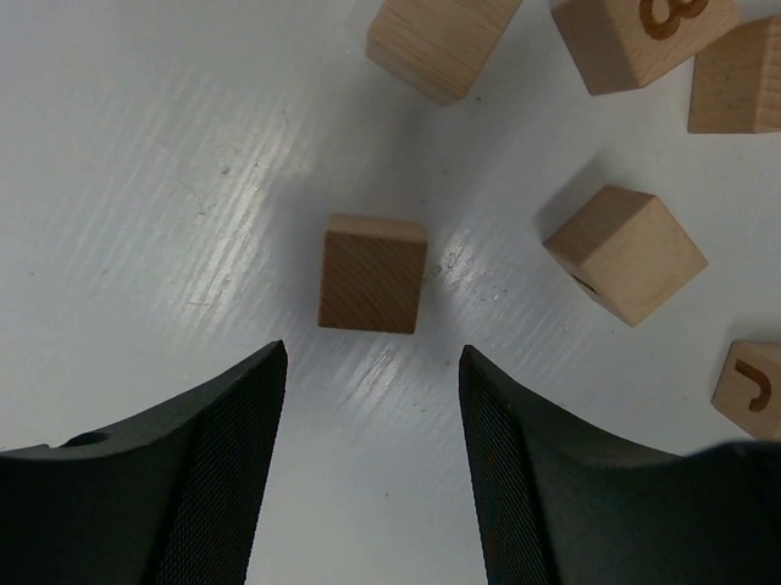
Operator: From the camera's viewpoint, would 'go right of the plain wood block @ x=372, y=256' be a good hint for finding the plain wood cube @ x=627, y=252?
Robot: yes
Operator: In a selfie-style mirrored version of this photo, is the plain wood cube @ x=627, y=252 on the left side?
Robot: yes
